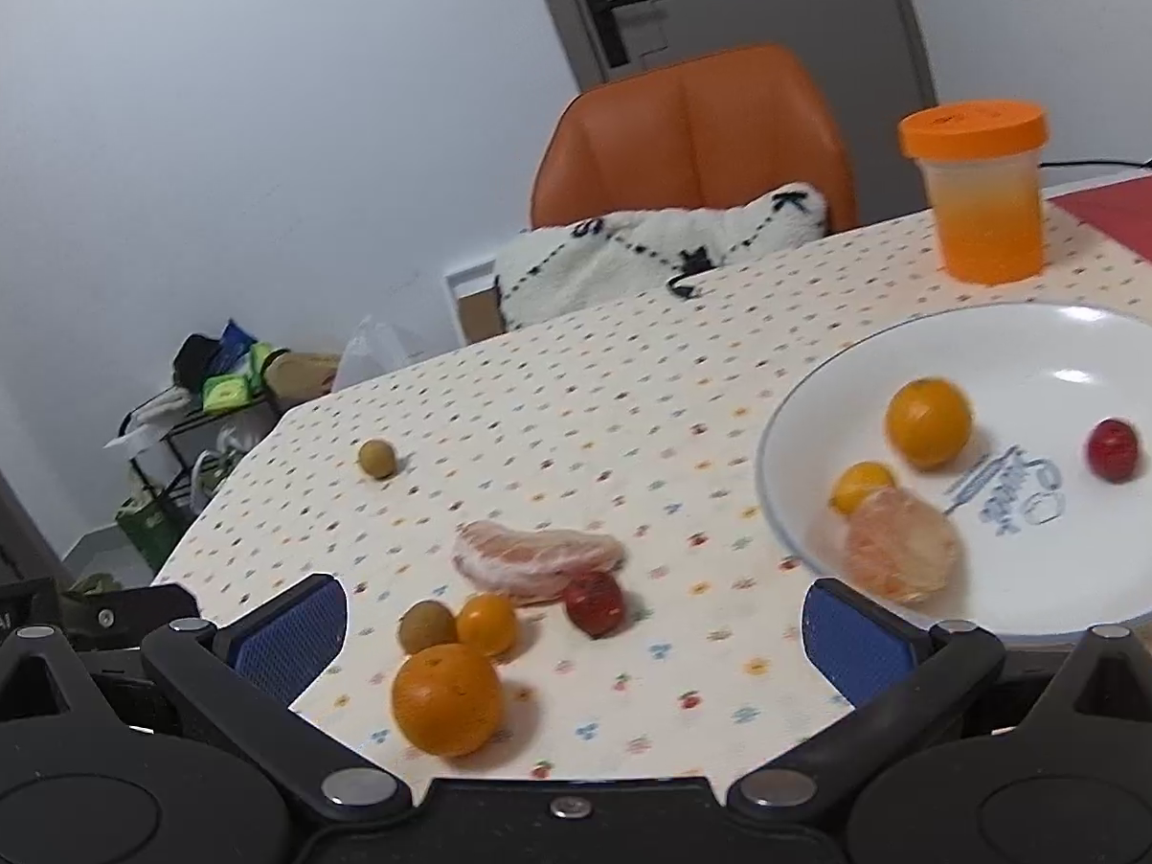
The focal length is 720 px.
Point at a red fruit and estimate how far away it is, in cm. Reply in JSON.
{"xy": [596, 604], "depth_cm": 26.9}
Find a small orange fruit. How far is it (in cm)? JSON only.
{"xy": [925, 414], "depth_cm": 26.0}
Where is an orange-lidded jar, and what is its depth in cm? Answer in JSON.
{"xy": [979, 150], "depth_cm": 35.7}
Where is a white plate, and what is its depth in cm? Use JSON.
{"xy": [1064, 553], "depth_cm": 21.0}
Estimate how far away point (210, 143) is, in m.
1.692
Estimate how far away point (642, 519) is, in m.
0.330
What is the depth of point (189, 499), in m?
2.034
